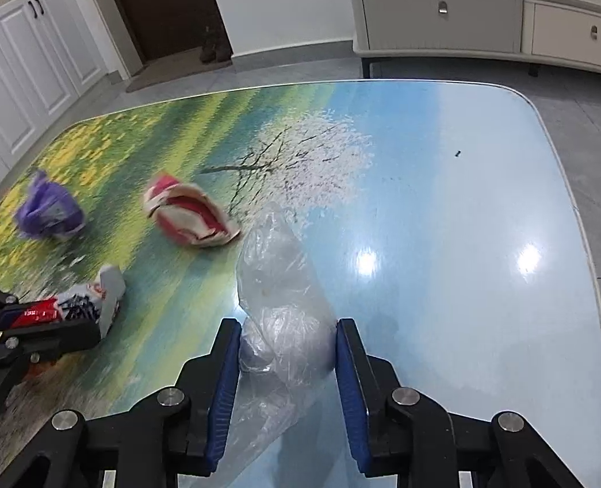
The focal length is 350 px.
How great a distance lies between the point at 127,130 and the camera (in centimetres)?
34.4

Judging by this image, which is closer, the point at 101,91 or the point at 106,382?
the point at 106,382

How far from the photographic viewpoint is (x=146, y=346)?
0.168m

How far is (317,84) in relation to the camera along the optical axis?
1.005 feet

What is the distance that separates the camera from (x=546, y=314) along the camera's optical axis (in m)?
0.134

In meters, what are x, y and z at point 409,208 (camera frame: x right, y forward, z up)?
(0.061, 0.191, 0.020)

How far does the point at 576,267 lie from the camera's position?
0.467 feet

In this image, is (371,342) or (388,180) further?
(388,180)

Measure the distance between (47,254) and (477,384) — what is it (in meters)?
0.307

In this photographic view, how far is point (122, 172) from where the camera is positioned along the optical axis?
0.936ft

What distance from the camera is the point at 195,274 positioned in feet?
0.631

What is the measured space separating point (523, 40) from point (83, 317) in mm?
1440

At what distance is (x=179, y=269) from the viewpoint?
0.197 m

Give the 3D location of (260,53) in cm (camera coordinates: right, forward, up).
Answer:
(-18.2, 148.7, 89.1)

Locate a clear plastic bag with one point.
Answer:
[280,301]

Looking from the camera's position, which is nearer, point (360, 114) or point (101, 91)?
point (360, 114)

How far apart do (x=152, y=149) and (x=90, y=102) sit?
2.245 m

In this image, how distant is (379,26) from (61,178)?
1130mm
